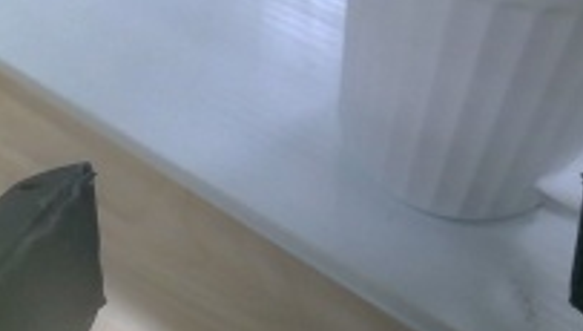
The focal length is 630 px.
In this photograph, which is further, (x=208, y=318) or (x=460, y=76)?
(x=208, y=318)

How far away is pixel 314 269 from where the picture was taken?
0.680ft

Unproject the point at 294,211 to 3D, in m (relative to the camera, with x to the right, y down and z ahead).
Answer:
(0.001, 0.015, 0.205)

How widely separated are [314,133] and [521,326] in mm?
94

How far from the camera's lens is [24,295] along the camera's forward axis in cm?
7.3

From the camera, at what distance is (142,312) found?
19.9 cm

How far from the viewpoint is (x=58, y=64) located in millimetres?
250

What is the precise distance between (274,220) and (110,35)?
11.7 centimetres

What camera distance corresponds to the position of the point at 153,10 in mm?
274

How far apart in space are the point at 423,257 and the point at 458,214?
0.018m

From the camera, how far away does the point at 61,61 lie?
251 mm

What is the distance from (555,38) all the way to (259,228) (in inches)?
4.42

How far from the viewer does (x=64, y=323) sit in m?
0.085

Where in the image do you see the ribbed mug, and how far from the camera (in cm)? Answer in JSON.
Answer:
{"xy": [521, 15], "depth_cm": 13.7}

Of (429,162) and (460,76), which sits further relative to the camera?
(429,162)

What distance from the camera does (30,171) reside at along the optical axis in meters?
0.235

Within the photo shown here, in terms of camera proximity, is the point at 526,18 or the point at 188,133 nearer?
the point at 526,18

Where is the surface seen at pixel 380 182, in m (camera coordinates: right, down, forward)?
(0.029, 0.006, 0.207)
